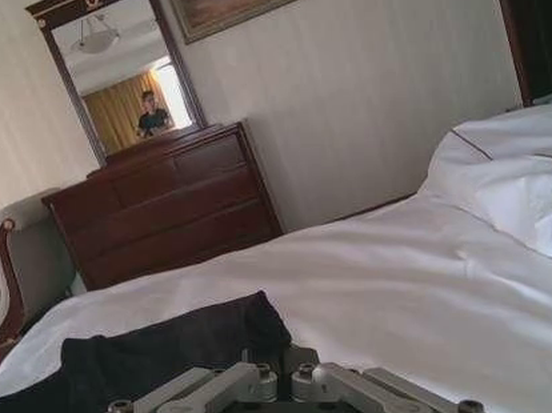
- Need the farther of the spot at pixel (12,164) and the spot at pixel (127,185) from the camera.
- The spot at pixel (12,164)
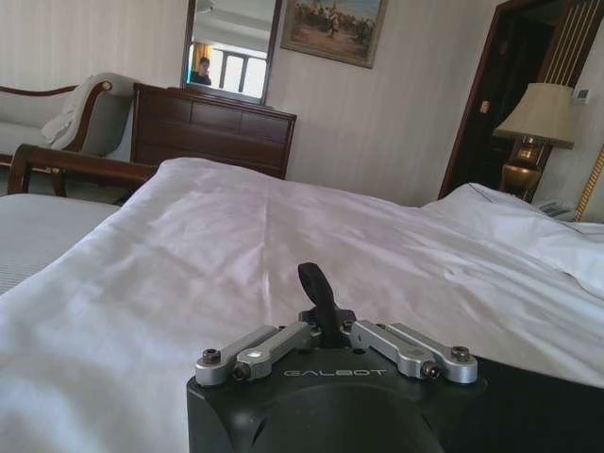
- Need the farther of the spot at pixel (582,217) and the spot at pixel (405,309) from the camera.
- The spot at pixel (582,217)
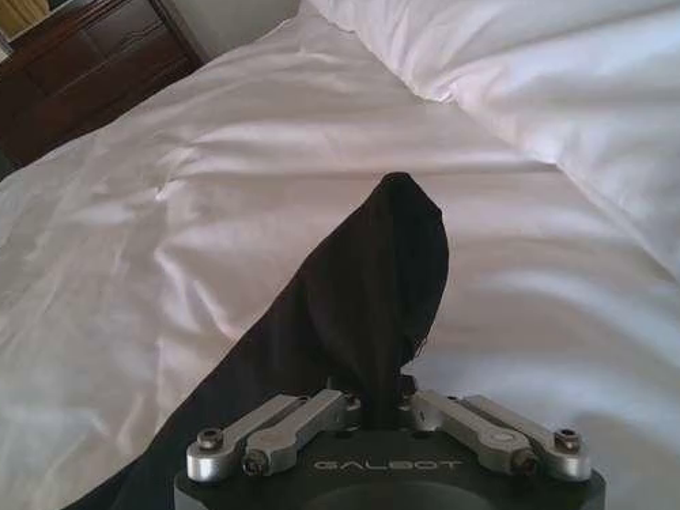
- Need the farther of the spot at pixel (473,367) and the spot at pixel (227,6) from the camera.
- The spot at pixel (227,6)
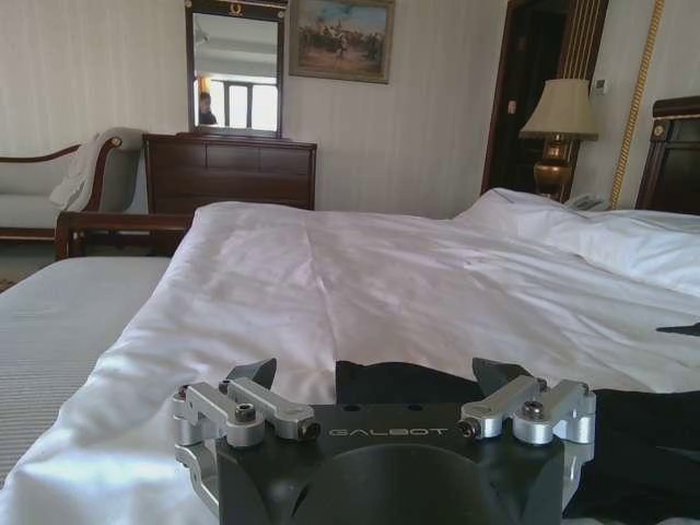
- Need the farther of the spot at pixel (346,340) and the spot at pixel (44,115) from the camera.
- The spot at pixel (44,115)
